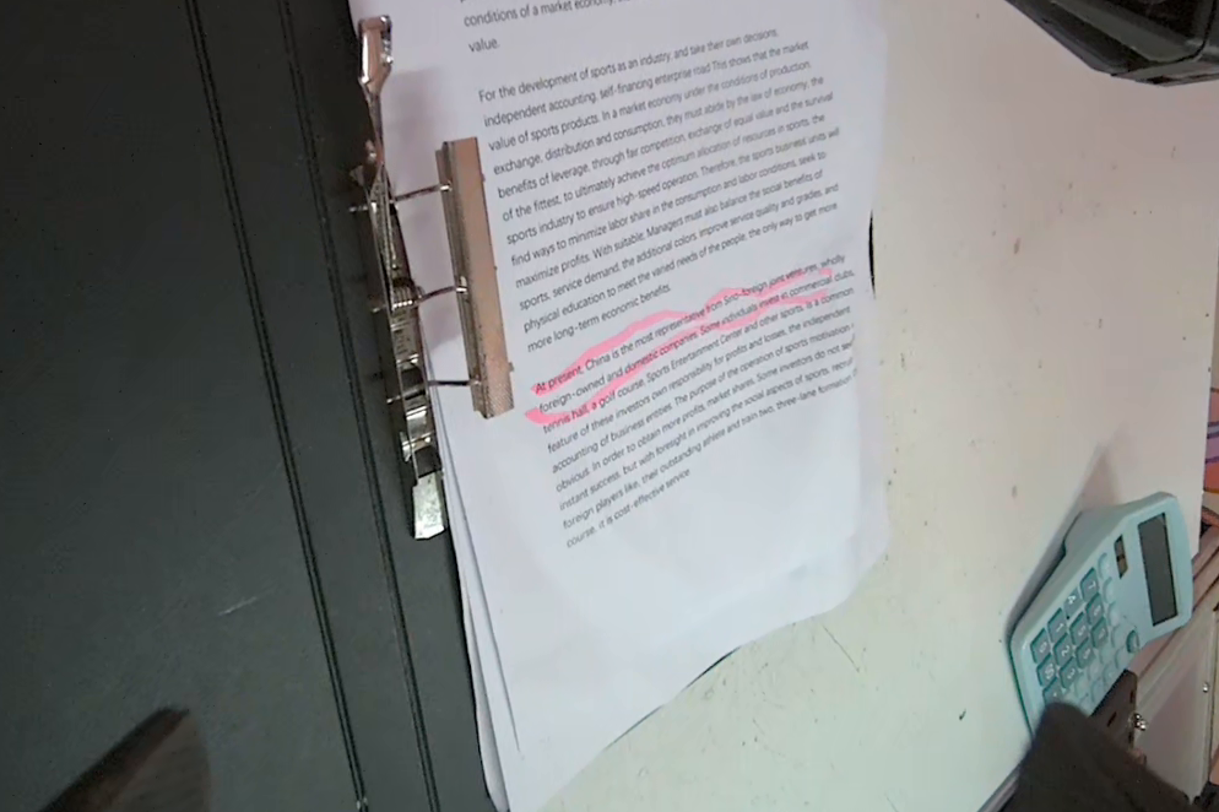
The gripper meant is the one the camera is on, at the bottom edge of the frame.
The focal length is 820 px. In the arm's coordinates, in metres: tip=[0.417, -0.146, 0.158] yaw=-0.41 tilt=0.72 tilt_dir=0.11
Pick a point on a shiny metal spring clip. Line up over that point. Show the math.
Shiny metal spring clip: pixel (481, 274)
Going straight down, the gripper lands at: (243, 452)
Offset right in the image ≈ 0.053 m
Offset up in the image ≈ 0.041 m
Image right, in the arm's axes = (cos(yaw), sin(yaw)) = (cos(-0.41), sin(-0.41)) = (0.917, -0.399)
Image up, in the arm's axes = (-sin(yaw), cos(yaw)) = (0.399, 0.917)
Move = offset right × image right + offset up × image up = 0.053 × (0.917, -0.399) + 0.041 × (0.399, 0.917) = (0.065, 0.016) m
Target = tip + move = (0.417, -0.146) + (0.065, 0.016) = (0.482, -0.130) m
Distance to move = √(0.065² + 0.016²) = 0.067 m
Lined up before moving (within 0.02 m)? 0.067 ≥ 0.02, so no
